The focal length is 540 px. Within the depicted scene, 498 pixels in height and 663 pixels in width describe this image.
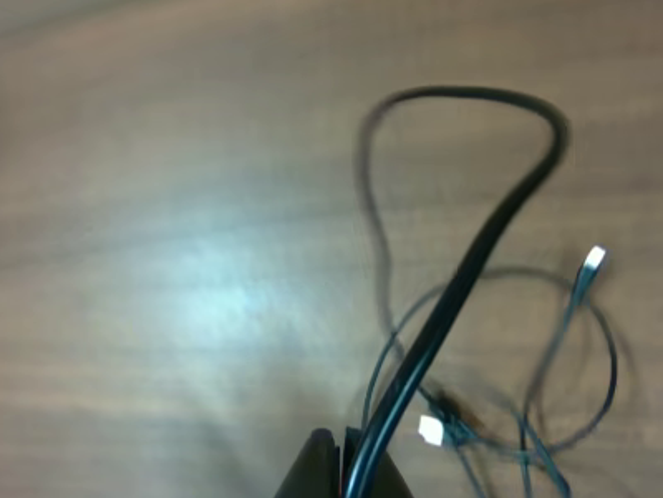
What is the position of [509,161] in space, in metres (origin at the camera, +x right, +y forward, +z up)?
(0.123, 0.368, 0.060)

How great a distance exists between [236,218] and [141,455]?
0.663ft

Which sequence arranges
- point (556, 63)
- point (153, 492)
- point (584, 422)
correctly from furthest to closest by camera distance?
point (153, 492) > point (556, 63) > point (584, 422)

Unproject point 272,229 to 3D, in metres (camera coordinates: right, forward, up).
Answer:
(-0.046, 0.424, 0.015)

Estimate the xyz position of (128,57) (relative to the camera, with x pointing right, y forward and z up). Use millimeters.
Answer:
(-195, 524, 184)

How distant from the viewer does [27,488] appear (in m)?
0.459

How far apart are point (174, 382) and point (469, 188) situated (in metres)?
0.271

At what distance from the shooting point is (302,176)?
0.425 meters

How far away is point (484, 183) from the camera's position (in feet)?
1.217

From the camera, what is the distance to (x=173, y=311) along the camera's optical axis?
0.443 m

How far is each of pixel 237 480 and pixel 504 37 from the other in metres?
0.376

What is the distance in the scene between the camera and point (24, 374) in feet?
1.599

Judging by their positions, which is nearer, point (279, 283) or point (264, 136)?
point (279, 283)

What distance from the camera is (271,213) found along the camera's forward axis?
428 millimetres

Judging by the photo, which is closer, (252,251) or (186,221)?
(252,251)

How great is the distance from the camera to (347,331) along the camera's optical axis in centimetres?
38.5

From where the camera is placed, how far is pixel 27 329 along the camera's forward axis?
1.630ft

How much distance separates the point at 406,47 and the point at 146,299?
29.4 cm

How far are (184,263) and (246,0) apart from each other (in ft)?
0.790

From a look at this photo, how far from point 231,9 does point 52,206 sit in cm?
25.0

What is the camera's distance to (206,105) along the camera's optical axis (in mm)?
476

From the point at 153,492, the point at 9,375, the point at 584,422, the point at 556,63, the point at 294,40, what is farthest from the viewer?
the point at 9,375

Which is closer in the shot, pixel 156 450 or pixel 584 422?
pixel 584 422
